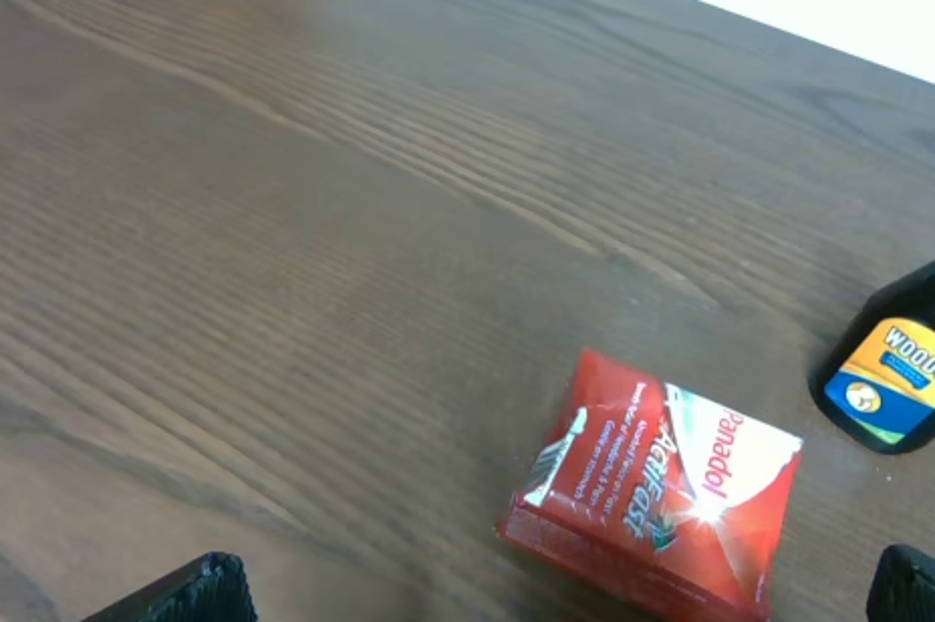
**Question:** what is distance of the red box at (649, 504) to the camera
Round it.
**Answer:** 0.20 meters.

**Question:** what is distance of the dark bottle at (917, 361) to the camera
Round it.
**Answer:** 0.23 meters.

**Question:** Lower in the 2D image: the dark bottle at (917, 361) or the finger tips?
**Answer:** The finger tips.

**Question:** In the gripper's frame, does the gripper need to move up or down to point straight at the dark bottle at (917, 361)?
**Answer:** Down.

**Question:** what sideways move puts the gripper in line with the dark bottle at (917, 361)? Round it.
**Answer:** Right 0.13 meters.

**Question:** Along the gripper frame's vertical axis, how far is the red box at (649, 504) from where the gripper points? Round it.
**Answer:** Down 0.06 meters.

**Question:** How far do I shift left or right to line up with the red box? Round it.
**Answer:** Right 0.03 meters.

